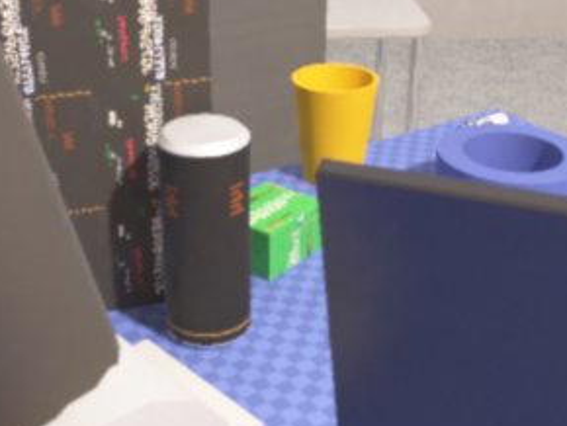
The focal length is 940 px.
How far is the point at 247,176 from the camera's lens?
21.07 inches

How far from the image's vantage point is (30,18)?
0.506 metres

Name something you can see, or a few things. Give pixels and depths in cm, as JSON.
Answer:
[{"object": "can", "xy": [206, 229], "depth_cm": 53.0}, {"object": "cup", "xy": [333, 114], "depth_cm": 72.8}, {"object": "box", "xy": [280, 229], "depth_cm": 63.1}]

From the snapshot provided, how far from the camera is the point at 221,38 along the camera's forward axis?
1076mm

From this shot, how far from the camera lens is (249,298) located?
0.574 metres

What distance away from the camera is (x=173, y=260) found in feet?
1.797

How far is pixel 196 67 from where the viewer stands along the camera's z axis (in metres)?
0.551
